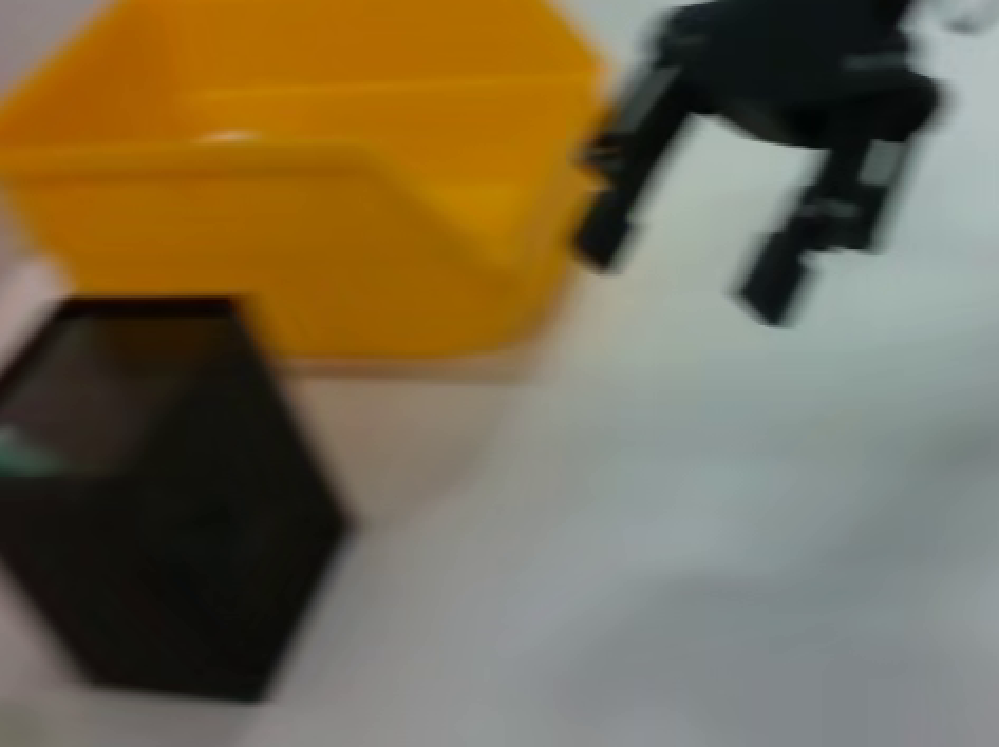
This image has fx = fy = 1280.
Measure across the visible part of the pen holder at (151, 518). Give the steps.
Physical size ≈ 13.3 cm
Edge pixels: (36, 328), (282, 661)
Size in the image = sqrt((282 - 36)^2 + (661 - 328)^2) = 414 px
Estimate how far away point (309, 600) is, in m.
0.435
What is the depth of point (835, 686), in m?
0.368
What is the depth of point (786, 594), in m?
0.395
